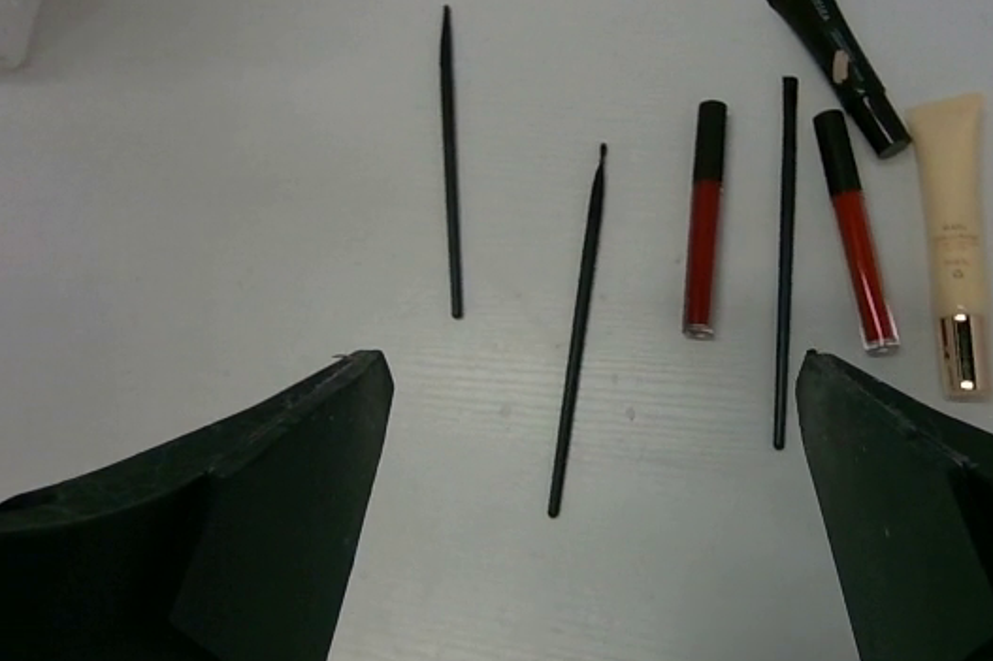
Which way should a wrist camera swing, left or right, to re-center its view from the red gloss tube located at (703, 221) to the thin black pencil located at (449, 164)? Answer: Left
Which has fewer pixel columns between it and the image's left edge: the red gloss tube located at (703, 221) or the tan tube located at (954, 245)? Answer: The red gloss tube
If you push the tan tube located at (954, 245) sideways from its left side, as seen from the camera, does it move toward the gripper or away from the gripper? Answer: Away from the gripper
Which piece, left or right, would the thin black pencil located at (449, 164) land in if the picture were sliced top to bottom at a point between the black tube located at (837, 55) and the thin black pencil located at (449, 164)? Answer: Left
